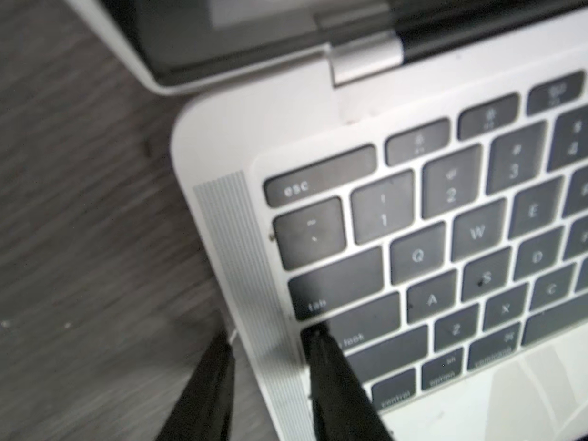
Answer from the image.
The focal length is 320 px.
Aiming the tool tip at the laptop without moving forward requires 4 cm right and 6 cm up.
The laptop lies at roughly 7 cm from the camera.
